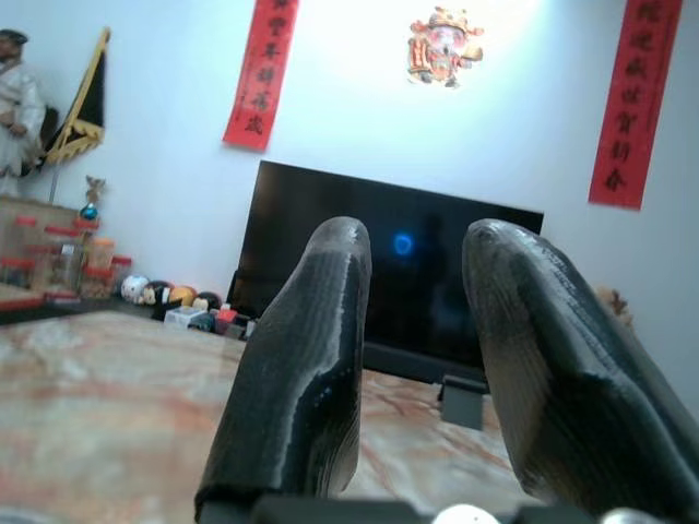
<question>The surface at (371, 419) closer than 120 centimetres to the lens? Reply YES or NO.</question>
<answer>YES.</answer>
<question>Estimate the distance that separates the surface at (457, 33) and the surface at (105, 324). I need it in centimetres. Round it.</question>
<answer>Roughly 170 centimetres in a straight line.</answer>
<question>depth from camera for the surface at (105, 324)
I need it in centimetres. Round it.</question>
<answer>Estimated at 85 centimetres.</answer>
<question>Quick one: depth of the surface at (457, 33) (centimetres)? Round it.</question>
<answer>Maybe 179 centimetres.</answer>
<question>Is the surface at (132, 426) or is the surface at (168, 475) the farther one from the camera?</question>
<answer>The surface at (132, 426) is further away.</answer>
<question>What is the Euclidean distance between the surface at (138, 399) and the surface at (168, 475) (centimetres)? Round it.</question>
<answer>18 centimetres</answer>
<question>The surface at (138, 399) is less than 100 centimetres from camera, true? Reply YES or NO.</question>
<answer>YES.</answer>
